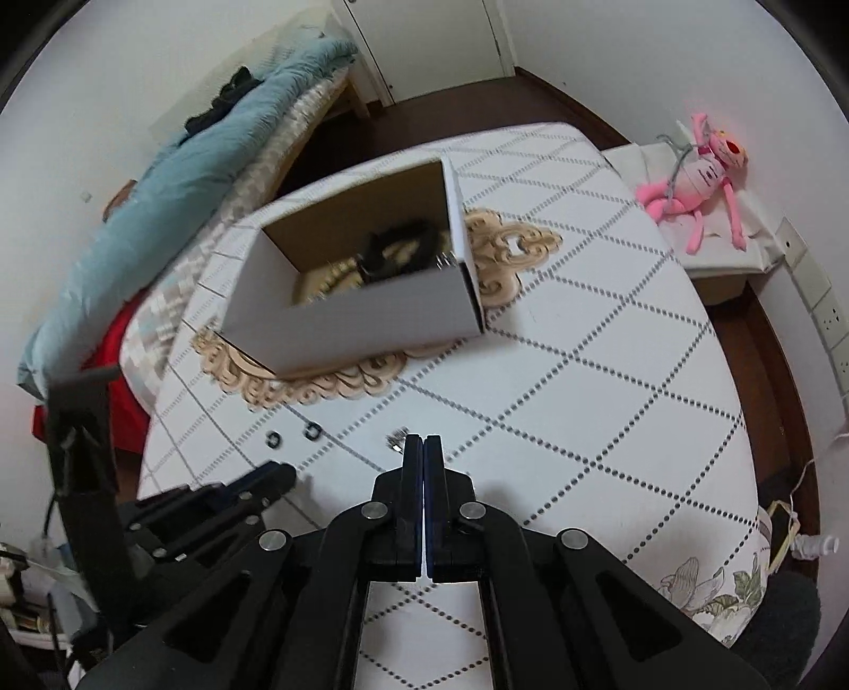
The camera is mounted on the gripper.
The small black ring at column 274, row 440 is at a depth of 9.0 inches.
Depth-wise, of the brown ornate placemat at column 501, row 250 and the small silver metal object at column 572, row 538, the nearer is the small silver metal object.
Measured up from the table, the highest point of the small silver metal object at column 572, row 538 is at 4.1 inches.
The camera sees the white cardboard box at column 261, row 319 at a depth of 7.4 inches.
